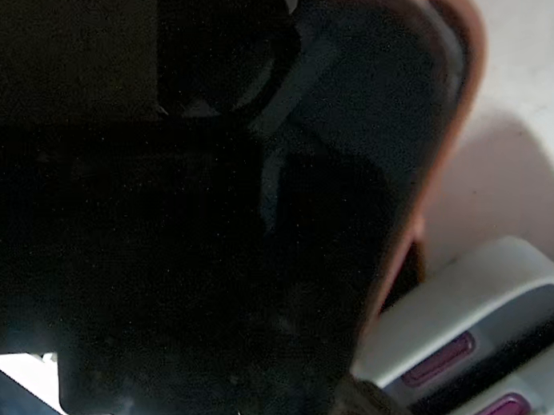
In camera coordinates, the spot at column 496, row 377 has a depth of 17.6 centimetres.
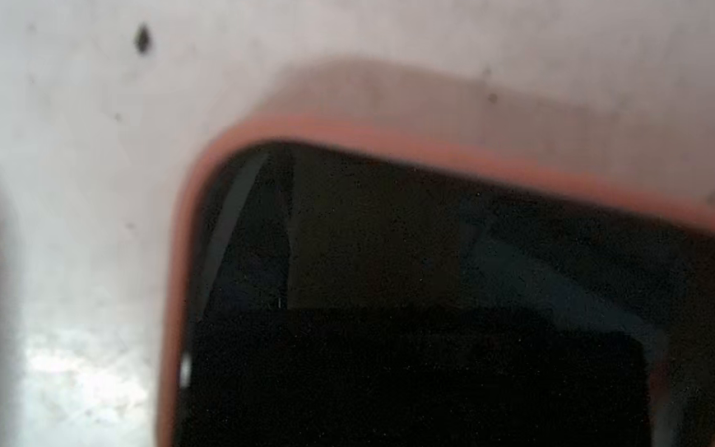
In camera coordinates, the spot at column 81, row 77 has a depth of 7.2 centimetres.
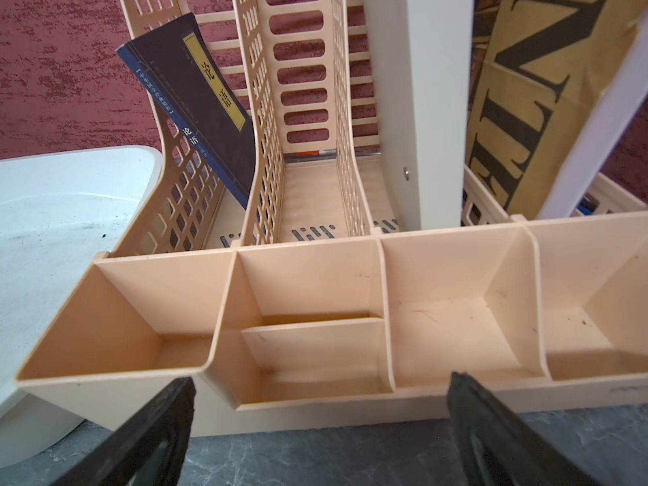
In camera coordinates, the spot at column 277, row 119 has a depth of 37.2 centimetres.
